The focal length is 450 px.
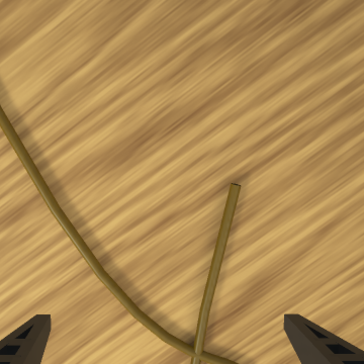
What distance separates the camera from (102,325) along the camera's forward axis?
296 mm

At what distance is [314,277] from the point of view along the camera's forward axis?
302mm

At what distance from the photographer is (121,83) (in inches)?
10.68

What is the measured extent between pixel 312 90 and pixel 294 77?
14mm

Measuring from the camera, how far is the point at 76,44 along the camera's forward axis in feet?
0.870

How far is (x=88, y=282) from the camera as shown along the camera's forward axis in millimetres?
291

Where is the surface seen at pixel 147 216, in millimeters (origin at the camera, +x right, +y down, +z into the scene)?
(-22, 21, 286)

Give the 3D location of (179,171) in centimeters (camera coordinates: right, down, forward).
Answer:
(-0.2, -0.7, 28.3)

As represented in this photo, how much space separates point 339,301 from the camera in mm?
306

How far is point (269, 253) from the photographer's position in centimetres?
29.7

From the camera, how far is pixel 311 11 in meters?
0.273

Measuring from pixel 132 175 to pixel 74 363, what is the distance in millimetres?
134

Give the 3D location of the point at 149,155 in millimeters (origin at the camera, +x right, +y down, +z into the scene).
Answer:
(-20, -17, 280)

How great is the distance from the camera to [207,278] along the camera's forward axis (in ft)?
0.961
